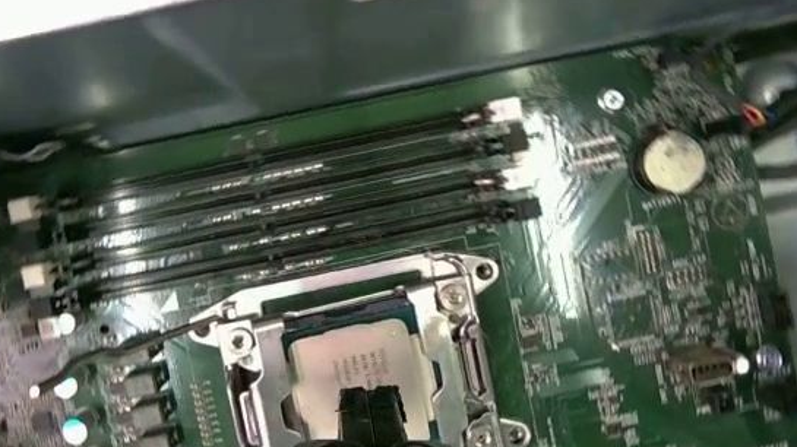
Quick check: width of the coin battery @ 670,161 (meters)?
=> Around 0.022 meters.
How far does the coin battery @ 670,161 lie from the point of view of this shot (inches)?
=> Around 7.3 inches.
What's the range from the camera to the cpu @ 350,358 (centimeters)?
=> Around 18.3 centimeters.
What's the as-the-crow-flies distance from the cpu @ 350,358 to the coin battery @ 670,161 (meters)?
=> Around 0.121 meters.
